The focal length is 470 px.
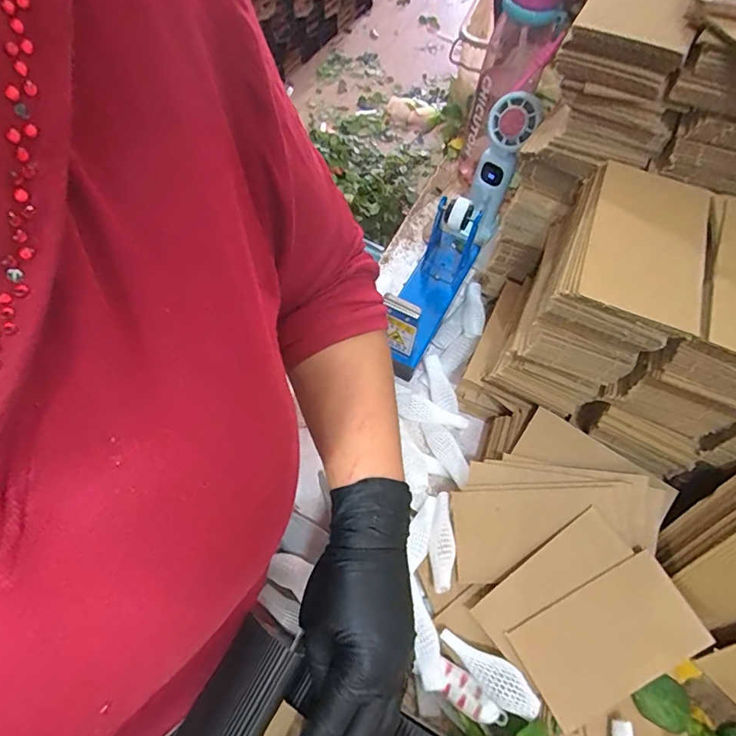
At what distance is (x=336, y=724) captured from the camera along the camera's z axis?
262 millimetres

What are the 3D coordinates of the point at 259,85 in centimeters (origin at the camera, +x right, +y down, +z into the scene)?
(-4.3, -11.3, 19.0)

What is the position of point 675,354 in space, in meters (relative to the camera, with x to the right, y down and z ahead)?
(0.216, -0.009, 0.333)

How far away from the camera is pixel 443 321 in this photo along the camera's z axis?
58.9 centimetres

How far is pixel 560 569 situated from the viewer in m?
0.414

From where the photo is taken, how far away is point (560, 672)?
0.386m

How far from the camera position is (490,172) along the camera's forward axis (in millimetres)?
600

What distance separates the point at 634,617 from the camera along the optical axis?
0.393m

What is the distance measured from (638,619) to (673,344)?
0.233 metres

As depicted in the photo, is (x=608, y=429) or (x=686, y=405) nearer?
(x=686, y=405)

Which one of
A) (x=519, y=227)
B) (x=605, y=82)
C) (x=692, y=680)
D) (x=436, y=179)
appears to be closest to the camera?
(x=605, y=82)

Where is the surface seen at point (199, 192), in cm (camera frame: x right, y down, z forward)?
(-6.1, -6.3, 17.0)

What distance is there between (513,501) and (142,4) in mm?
421

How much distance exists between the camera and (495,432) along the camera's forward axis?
50.0 centimetres

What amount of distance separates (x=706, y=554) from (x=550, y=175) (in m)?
0.355

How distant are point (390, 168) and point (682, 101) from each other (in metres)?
2.148

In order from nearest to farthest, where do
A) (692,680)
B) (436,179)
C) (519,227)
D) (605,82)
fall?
1. (605,82)
2. (692,680)
3. (519,227)
4. (436,179)

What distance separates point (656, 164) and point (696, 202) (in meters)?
0.056

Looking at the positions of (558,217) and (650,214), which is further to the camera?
(558,217)

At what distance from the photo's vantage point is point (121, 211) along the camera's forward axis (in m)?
0.150

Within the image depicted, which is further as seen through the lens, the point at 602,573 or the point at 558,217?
the point at 558,217

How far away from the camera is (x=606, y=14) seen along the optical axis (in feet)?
1.529

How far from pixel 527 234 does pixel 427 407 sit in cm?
21.5
